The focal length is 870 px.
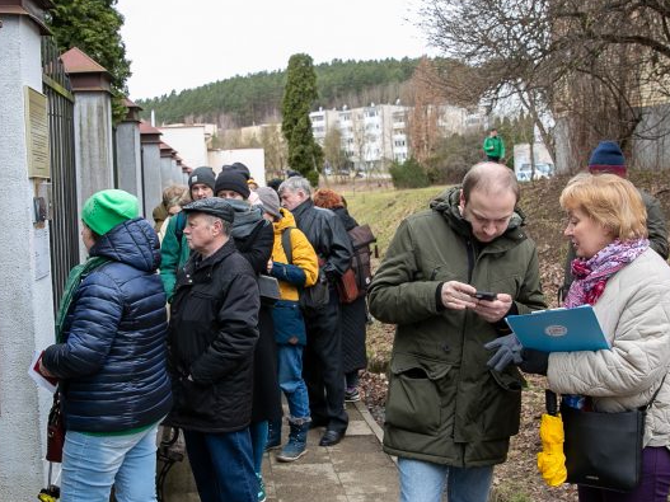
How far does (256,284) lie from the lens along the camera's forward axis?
4240 millimetres

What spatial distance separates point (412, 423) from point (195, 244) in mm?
1492

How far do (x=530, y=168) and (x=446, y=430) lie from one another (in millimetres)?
26633

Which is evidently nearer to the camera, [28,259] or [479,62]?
[28,259]

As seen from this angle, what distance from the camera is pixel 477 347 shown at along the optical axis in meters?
3.39

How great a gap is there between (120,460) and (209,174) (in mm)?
3868

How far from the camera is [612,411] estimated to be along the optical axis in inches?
119

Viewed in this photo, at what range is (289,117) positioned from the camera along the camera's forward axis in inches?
2393

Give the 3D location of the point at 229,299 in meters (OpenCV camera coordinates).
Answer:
(-0.51, 0.23, 4.15)

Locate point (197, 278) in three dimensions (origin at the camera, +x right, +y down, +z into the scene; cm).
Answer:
(-68, 14, 428)

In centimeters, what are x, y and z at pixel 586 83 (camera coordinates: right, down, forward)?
(412, -276, 1456)

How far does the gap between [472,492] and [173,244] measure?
256 centimetres

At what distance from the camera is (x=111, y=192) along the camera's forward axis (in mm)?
3698

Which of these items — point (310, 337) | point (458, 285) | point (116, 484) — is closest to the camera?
point (458, 285)

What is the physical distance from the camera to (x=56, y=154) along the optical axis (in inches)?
210

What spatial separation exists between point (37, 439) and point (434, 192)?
21666 millimetres

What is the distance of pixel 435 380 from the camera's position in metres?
3.40

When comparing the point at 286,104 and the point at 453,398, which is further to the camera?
the point at 286,104

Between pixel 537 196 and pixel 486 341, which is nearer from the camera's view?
pixel 486 341

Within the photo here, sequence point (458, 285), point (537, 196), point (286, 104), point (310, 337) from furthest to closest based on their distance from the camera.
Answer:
point (286, 104) → point (537, 196) → point (310, 337) → point (458, 285)

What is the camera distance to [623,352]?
9.55ft

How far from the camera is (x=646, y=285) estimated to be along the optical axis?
2960mm

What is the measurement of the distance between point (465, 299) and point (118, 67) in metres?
8.83
